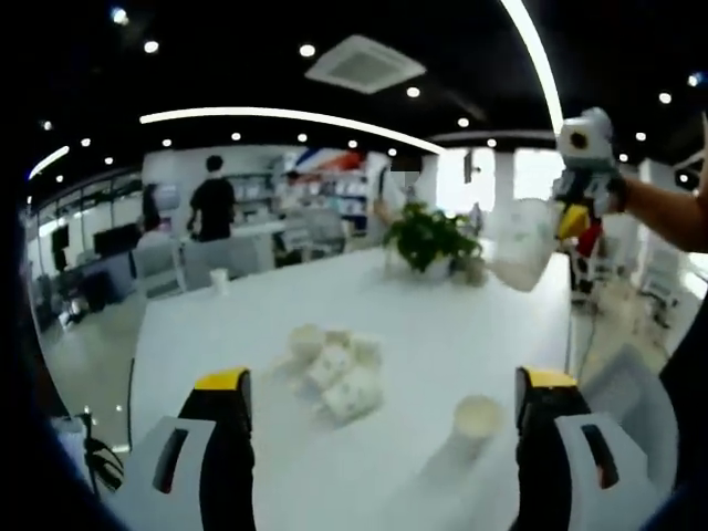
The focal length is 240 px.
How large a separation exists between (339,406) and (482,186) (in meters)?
6.073

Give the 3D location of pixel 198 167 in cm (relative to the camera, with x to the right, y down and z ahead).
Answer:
(-358.4, -207.2, 334.4)

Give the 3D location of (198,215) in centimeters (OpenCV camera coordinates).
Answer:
(-180.3, -56.5, 181.3)

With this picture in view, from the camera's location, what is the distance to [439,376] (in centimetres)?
42.5

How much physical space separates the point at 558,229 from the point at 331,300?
2.267 feet

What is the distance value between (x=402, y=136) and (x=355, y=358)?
17.623 ft

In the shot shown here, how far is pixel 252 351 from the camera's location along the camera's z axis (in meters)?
0.480

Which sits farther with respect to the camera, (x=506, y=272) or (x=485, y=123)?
(x=485, y=123)

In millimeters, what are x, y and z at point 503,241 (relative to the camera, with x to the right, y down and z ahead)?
(122, -29, 204)

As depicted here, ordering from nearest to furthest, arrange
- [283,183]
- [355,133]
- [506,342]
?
1. [506,342]
2. [283,183]
3. [355,133]

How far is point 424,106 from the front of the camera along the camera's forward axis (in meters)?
3.493

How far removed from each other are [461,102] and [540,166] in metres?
2.519

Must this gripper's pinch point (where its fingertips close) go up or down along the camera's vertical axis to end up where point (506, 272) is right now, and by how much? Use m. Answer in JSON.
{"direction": "up", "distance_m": 0.049}

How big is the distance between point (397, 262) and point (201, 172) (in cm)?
466.8

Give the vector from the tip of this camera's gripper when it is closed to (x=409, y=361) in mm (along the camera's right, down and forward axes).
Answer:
(71, 142, 353)

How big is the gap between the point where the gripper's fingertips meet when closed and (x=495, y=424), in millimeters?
227

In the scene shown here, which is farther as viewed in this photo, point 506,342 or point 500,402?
point 506,342

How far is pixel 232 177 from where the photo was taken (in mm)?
3939

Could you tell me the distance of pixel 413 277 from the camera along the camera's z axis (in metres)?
1.006

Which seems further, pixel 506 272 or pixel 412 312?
pixel 412 312

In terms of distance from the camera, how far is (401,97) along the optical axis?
3206 millimetres

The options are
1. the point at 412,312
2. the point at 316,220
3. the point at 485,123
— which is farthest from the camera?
the point at 485,123

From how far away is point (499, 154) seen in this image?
4715 millimetres

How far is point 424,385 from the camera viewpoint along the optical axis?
0.403 m

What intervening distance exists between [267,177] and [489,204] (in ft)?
17.298

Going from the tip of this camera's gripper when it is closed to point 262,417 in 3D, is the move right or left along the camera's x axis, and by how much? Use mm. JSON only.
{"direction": "left", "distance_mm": 191}

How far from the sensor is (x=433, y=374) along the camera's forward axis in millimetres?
431
